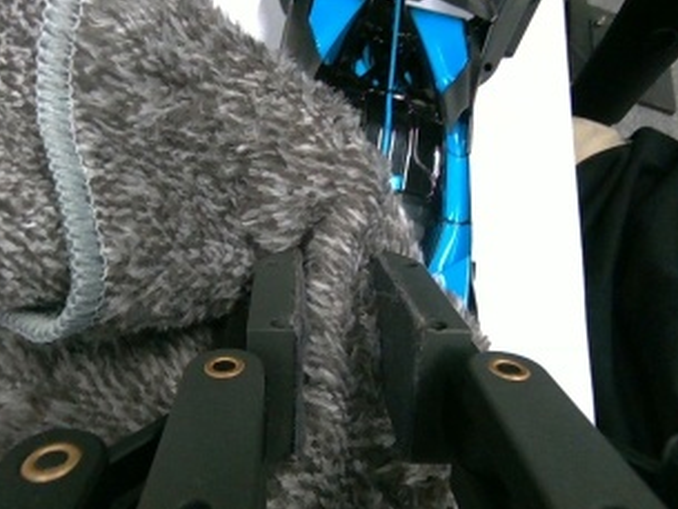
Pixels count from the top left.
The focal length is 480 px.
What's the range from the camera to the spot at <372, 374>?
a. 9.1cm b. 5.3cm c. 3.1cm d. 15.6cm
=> a.
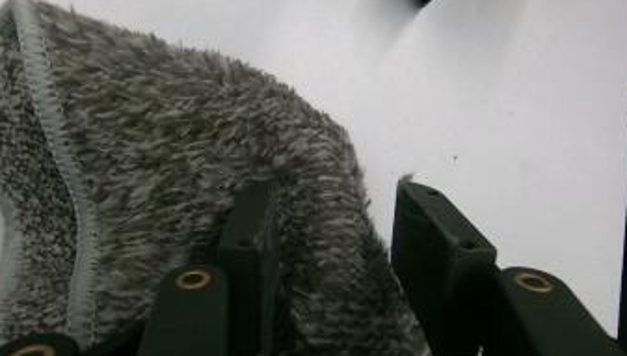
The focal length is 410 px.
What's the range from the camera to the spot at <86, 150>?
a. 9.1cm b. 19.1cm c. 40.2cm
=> a.
